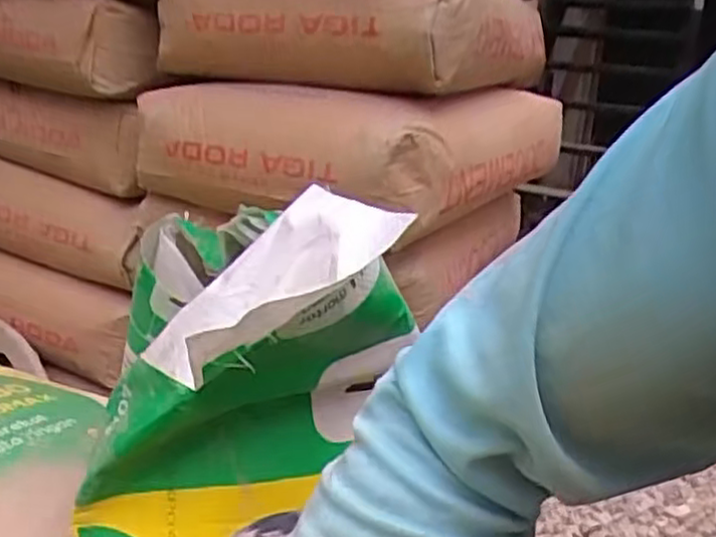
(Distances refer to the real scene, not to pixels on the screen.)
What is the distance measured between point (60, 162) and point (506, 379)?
0.990 metres

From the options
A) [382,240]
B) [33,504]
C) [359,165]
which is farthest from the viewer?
[359,165]

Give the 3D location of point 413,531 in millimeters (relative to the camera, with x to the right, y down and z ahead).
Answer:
(21, 98, 281)

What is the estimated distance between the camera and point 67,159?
1095 mm

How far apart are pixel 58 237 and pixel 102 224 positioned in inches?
3.53

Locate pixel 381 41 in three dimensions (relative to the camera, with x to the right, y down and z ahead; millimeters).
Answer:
(26, -247, 822)

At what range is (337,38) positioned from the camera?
0.900 metres

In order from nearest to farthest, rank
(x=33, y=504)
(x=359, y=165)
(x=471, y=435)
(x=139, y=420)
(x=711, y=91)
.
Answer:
1. (x=711, y=91)
2. (x=471, y=435)
3. (x=139, y=420)
4. (x=33, y=504)
5. (x=359, y=165)

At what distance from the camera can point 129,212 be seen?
1.033m

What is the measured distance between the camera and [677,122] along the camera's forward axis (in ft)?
0.822

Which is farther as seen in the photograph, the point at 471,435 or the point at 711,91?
the point at 471,435

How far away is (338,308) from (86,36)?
0.690 metres

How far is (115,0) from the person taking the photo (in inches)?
42.21

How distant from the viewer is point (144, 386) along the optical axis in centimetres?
47.8

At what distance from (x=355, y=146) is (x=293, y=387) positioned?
0.408 m

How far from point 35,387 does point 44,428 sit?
0.333 ft

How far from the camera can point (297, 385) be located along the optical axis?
1.544ft

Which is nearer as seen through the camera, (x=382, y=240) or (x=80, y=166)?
(x=382, y=240)

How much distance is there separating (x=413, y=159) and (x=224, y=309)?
0.406m

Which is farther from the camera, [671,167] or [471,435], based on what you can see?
[471,435]

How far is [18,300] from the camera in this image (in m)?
1.128

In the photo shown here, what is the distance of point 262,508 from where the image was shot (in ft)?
1.632

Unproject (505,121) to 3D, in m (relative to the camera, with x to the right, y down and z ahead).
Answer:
(0.209, -0.208, 1.064)
